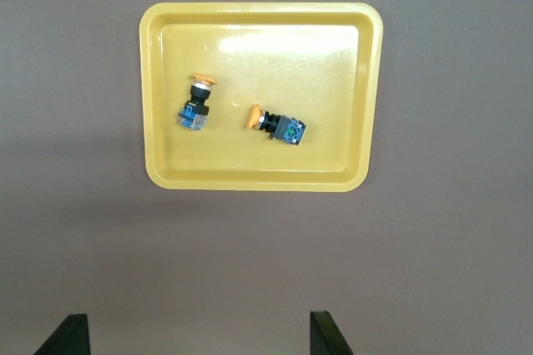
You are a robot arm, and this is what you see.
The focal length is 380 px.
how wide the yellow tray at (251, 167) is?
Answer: 32.9 centimeters
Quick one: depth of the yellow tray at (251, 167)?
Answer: 58.7 centimeters
